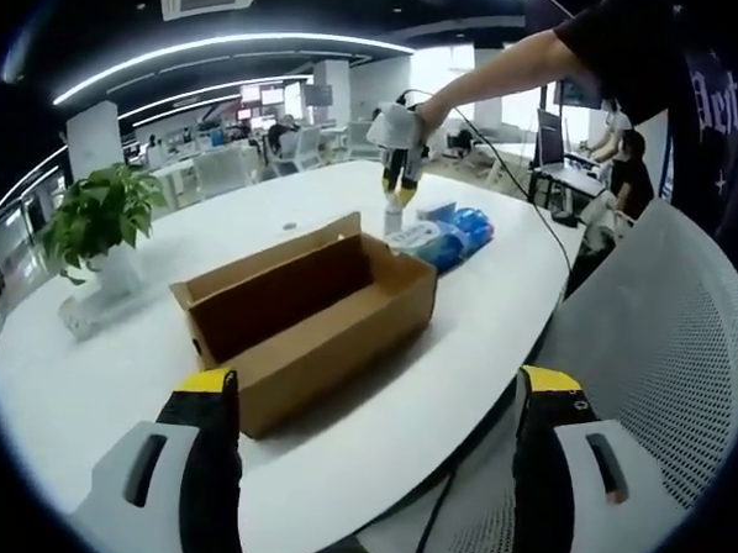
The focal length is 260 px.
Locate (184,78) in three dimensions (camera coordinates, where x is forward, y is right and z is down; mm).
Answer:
(3305, -4041, -4158)

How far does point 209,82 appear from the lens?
4002 millimetres

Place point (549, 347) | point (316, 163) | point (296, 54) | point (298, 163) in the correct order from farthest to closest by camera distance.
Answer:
point (296, 54), point (316, 163), point (298, 163), point (549, 347)

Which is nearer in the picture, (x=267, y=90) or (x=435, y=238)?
(x=435, y=238)

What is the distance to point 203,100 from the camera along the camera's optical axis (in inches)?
170.08

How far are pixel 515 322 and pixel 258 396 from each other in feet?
1.183

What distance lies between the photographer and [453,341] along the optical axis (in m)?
0.342

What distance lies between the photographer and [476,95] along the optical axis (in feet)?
1.004

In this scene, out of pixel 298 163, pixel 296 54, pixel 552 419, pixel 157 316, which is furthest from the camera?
pixel 296 54

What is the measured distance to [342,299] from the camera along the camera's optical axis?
0.418 m

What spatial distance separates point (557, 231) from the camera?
23.82 inches

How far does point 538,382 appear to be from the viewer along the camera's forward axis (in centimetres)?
8.8

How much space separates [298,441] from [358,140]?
3299mm

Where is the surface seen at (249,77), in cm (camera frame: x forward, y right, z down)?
(458.8, -301.0, -487.3)

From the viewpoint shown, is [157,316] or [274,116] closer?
[157,316]

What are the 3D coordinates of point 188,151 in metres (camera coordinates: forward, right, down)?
(3.874, -3.653, -2.433)

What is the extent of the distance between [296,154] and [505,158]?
82.86 inches

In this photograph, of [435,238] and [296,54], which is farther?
[296,54]

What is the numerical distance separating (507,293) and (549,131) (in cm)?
87.3

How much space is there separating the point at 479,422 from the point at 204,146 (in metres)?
5.714

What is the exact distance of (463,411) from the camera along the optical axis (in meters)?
0.254

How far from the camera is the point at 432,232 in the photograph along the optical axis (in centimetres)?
45.1

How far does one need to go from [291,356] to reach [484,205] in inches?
27.95
